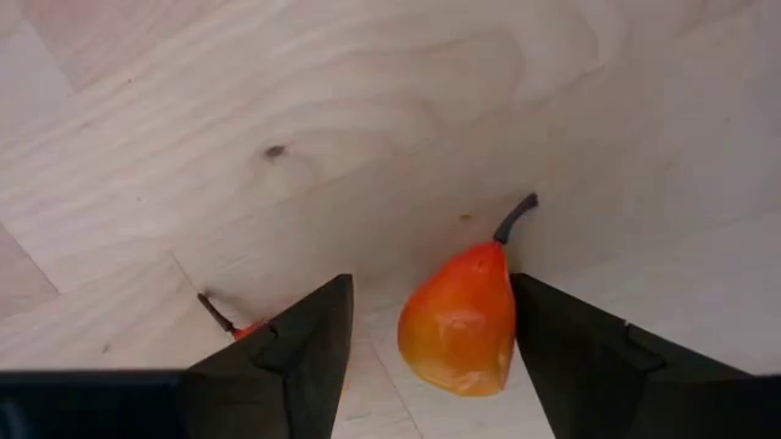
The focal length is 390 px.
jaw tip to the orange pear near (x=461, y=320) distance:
2.1 centimetres
